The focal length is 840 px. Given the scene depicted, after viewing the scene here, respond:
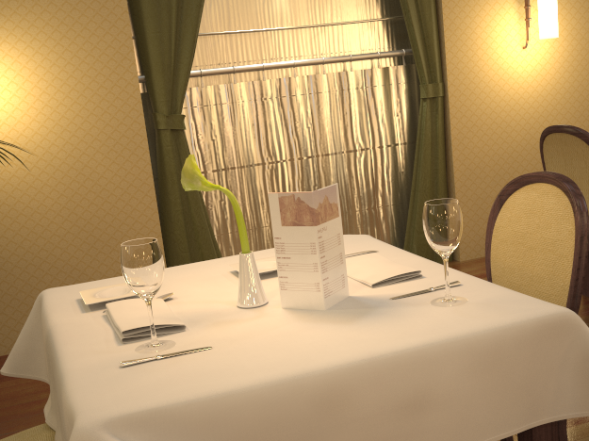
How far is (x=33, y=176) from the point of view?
4.35 metres

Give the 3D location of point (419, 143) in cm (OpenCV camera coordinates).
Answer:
(77, -47, 514)

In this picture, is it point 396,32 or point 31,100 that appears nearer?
point 31,100

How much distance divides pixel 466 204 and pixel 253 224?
4.48ft

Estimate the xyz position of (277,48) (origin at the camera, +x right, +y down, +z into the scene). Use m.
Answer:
(-0.10, -1.00, 4.93)

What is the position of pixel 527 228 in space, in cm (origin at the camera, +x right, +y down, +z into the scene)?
(65, 2, 229)

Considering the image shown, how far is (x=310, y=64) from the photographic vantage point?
4946 mm

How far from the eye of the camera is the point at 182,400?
146 centimetres

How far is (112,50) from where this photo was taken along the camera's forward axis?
14.4ft

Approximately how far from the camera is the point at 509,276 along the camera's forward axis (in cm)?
236

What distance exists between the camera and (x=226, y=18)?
4.80 meters

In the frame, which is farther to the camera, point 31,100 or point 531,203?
point 31,100

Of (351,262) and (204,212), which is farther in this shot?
(204,212)

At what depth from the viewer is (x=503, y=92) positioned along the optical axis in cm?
521

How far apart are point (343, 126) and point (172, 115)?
1083mm

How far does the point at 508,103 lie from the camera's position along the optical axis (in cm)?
523

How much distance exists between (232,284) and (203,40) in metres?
2.82

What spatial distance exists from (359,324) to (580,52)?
4.20 metres

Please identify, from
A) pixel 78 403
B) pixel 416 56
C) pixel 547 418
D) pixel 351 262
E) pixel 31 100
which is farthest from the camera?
pixel 416 56

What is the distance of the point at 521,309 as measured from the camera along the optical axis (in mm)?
1736

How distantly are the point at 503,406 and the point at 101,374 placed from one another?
81 cm

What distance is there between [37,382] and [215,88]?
6.20 ft

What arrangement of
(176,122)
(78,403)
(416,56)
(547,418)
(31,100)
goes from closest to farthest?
(78,403) → (547,418) → (31,100) → (176,122) → (416,56)
